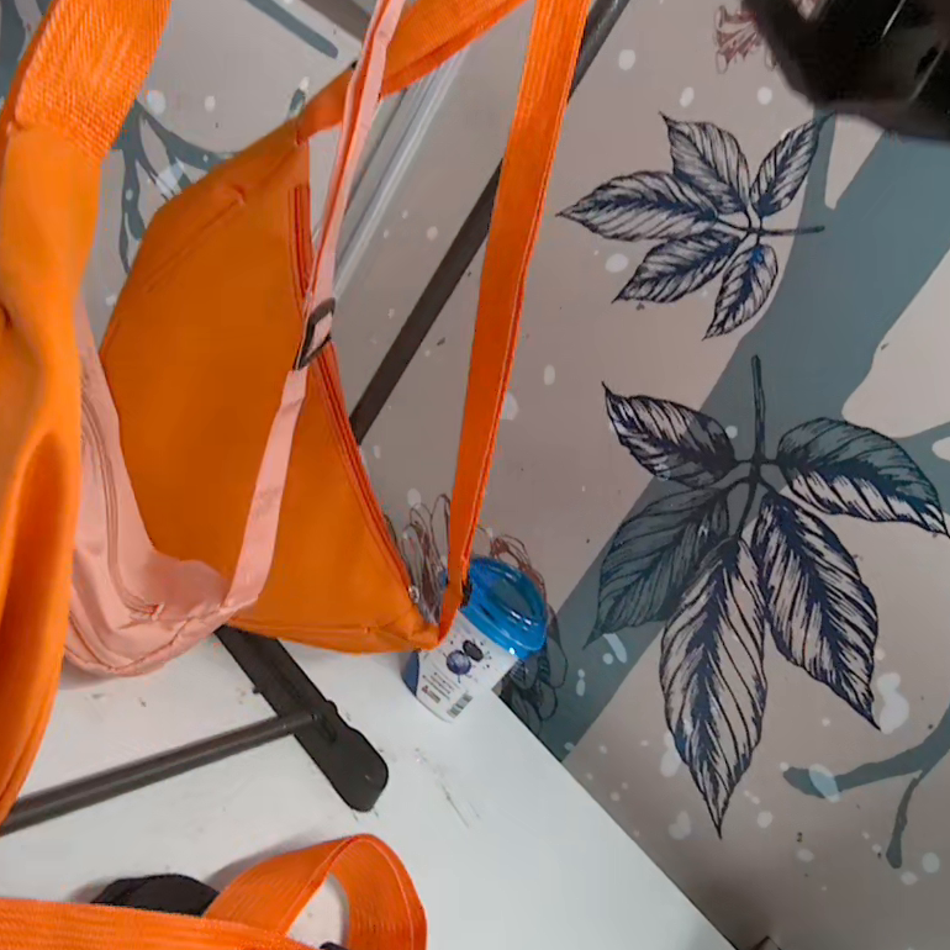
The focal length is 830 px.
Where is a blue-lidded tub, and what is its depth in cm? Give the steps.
Position in the image: (499, 628)
Endpoints: (436, 712), (526, 576)
Span in pixels = √((526 - 436)² + (712 - 576)²) = 163 px
True span ≈ 12.9 cm
Depth = focal length × true span / span in pixels = 830 × 12.9 / 163 = 65.7 cm
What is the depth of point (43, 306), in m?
0.239
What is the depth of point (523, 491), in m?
0.803
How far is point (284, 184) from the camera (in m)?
0.393
